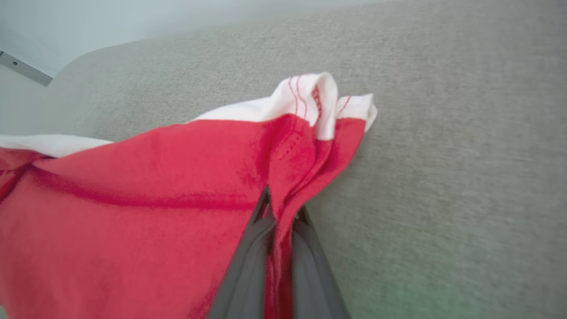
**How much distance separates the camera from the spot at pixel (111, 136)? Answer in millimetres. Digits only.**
193

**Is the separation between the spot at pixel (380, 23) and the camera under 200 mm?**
yes

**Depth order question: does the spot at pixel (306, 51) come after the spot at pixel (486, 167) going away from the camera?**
yes

